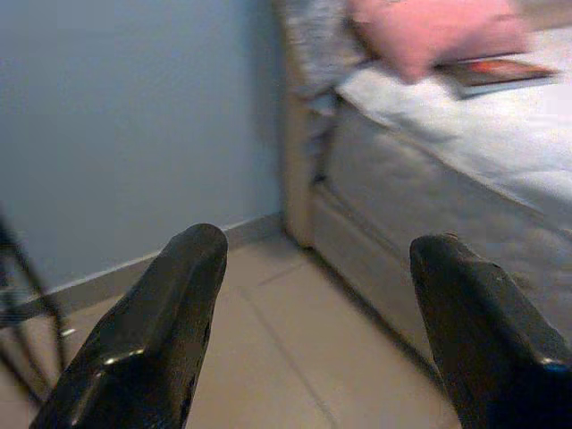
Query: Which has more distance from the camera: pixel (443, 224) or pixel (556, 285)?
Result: pixel (443, 224)
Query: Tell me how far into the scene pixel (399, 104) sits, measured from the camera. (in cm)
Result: approximately 71.6 cm
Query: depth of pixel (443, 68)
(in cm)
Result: approximately 74.9 cm
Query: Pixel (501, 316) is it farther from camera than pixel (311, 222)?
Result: no
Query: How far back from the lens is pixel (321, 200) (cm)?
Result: approximately 100.2 cm
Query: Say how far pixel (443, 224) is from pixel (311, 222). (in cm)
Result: approximately 48.8 cm
